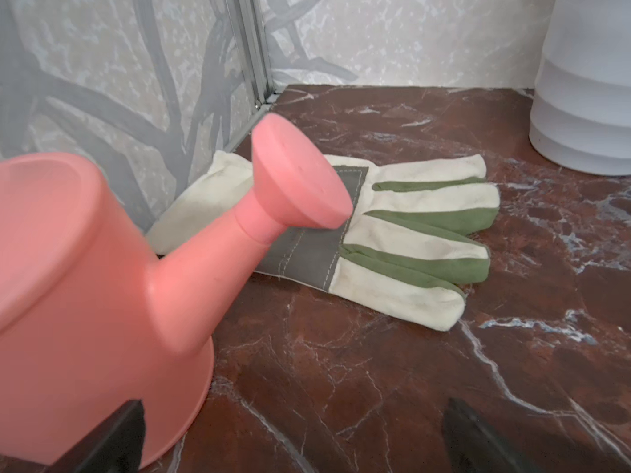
Q1. Can you tell me the distance from the gripper's fingers to the pink watering can at pixel column 28, row 304 (m)?
A1. 0.081 m.

